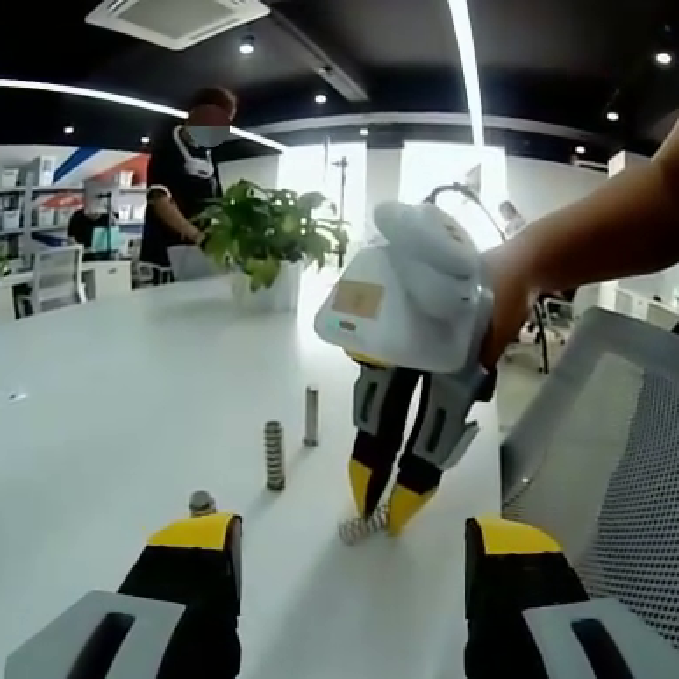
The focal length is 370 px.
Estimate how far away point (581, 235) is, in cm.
23.5
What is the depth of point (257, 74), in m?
3.30
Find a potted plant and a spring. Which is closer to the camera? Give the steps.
Potted plant: pixel (267, 232), depth ≈ 80.1 cm
Spring: pixel (274, 434), depth ≈ 25.7 cm
Comparison: 25.7 < 80.1
Closer: spring
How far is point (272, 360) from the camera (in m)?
0.58
